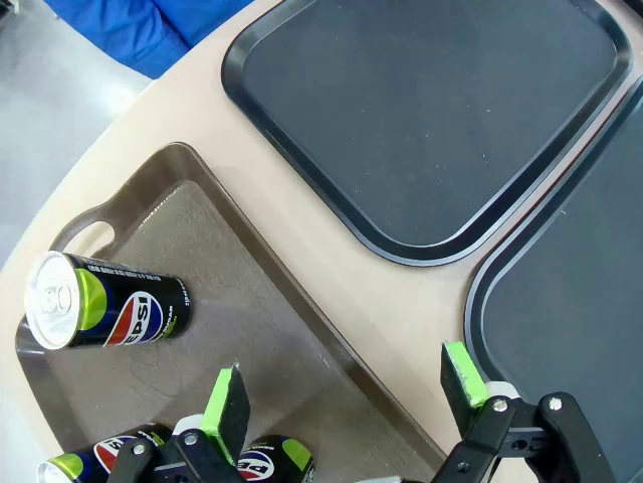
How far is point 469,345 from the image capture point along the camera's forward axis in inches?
8.82

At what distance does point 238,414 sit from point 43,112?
4.629 feet

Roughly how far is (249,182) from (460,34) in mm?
216

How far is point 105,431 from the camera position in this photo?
26.1 cm

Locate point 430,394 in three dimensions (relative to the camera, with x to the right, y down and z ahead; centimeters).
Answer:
(7.5, 10.1, 22.8)

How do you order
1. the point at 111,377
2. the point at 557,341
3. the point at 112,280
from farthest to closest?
the point at 111,377 → the point at 557,341 → the point at 112,280

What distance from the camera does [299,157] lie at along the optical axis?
0.861 feet

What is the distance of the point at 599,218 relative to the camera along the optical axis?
0.219 m

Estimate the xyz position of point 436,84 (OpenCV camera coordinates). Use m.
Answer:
(0.089, -0.126, 0.254)

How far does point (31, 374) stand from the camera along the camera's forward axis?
0.264 m

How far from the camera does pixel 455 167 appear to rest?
244 millimetres

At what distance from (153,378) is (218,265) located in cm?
11.0

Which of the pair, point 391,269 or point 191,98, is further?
point 191,98

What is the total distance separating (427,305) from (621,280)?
0.161 metres

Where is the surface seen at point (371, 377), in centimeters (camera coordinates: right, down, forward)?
(3.3, 8.6, 22.7)

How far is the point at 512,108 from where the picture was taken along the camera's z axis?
0.791 ft

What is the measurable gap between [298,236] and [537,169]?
0.603ft

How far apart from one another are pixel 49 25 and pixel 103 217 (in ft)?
5.221

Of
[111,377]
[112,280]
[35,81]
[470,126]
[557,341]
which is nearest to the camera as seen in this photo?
[112,280]

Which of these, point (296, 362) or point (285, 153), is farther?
point (285, 153)

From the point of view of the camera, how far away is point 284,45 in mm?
281

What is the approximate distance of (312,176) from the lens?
0.259 metres
